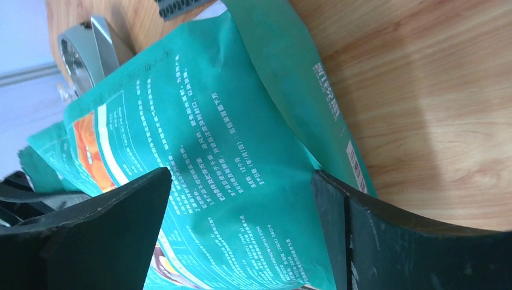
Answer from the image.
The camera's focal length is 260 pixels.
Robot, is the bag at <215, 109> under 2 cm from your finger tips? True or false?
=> false
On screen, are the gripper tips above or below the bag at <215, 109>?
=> below
